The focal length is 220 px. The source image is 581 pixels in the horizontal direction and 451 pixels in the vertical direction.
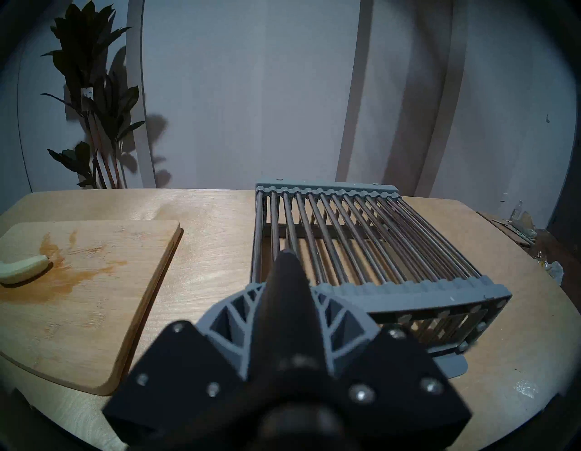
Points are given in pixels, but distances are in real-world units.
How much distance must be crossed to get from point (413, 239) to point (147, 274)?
290 mm

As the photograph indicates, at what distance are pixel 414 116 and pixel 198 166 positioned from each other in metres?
1.619

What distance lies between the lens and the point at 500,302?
0.134 metres

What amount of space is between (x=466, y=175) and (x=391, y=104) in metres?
0.835

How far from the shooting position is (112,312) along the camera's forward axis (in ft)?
0.615

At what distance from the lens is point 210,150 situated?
150.6cm

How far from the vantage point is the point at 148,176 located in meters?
1.452

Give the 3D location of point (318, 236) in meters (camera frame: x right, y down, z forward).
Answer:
(0.047, 0.016, 0.329)

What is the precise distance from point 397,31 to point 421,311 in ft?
6.016

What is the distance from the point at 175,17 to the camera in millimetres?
1055

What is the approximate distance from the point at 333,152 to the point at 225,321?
144.8 centimetres

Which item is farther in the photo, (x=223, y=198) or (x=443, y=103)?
(x=443, y=103)

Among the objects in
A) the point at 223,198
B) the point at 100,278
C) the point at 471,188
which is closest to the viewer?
the point at 100,278

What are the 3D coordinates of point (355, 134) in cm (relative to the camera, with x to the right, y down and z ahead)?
(49.2, -65.9, 154.3)

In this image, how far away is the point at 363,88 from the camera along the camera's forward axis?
4.562 ft

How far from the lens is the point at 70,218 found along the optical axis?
349 mm

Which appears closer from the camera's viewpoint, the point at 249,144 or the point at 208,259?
the point at 208,259

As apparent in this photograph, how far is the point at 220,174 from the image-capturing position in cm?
160.0

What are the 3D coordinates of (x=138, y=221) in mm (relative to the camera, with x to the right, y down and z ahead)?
(-234, -6, 326)

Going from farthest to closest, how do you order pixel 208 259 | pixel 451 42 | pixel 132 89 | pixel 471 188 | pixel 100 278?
pixel 471 188 > pixel 451 42 > pixel 132 89 > pixel 208 259 > pixel 100 278

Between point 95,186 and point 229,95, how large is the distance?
3.237 ft

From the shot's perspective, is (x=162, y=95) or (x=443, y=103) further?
(x=443, y=103)

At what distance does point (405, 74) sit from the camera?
1.352 metres
